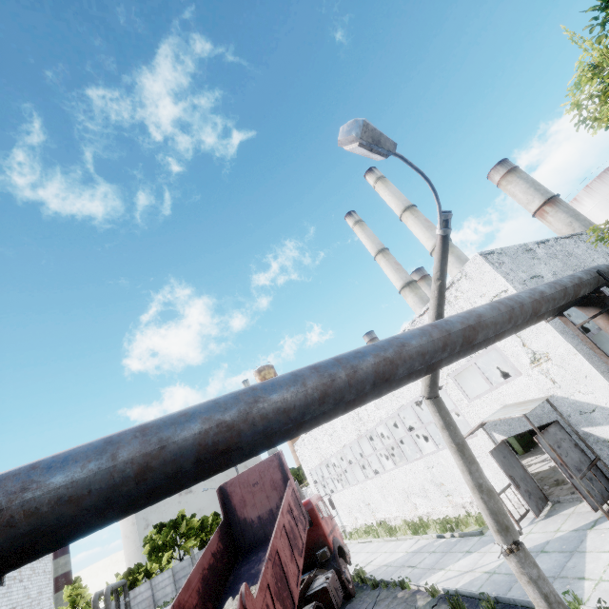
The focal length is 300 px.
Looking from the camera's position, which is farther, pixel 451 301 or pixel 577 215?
pixel 577 215

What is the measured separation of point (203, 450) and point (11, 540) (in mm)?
1377

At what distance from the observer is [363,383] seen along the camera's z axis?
3.79 metres

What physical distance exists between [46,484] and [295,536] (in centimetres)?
978

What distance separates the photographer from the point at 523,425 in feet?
35.4

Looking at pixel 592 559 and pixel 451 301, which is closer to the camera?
pixel 592 559

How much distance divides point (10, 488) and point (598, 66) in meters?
12.7

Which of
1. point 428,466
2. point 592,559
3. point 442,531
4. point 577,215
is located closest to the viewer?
point 592,559

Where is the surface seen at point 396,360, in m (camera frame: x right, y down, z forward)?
(1.23, 0.75, 4.08)

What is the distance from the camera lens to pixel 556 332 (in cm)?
941

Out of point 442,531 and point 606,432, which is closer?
point 606,432

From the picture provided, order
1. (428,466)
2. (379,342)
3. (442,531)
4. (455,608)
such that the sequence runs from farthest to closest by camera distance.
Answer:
(428,466) → (442,531) → (455,608) → (379,342)

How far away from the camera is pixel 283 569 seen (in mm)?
8125

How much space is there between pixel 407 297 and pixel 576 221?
48.7m

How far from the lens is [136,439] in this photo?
2689 millimetres

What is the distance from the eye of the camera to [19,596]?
2462 cm

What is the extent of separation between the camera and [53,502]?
2305 mm

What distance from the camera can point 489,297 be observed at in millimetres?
10930

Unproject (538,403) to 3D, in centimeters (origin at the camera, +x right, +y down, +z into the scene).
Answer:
(728, 310, 949)

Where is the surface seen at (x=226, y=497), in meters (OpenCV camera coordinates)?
(-3.20, 7.95, 12.57)

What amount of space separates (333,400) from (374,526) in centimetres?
2016

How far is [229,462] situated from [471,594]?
350 inches

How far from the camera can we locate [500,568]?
8.61m
